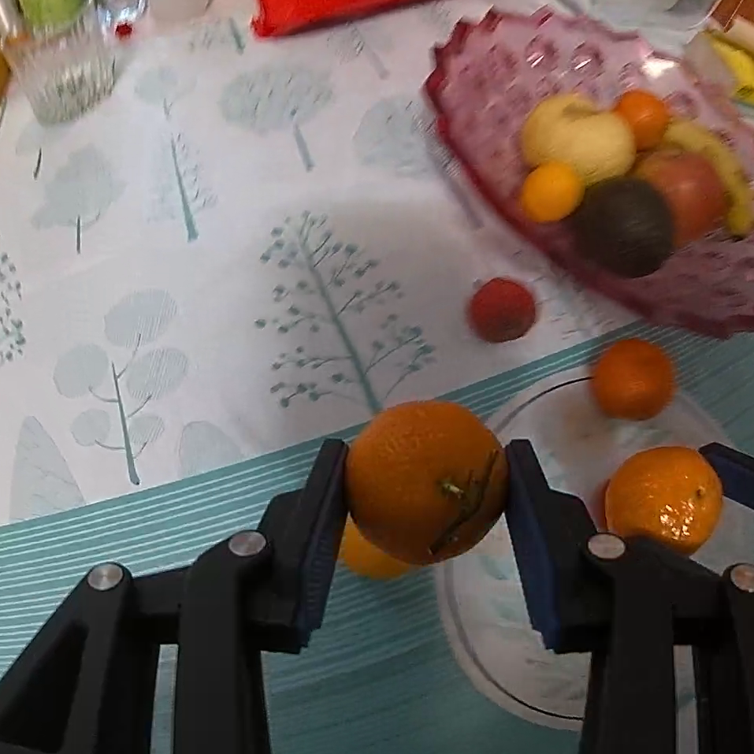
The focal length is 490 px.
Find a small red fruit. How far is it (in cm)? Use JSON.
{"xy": [502, 305], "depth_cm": 23.7}
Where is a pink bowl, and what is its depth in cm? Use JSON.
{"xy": [498, 66], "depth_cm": 29.8}
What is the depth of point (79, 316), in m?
0.229
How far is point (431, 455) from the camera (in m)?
0.102
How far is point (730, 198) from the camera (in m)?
0.273
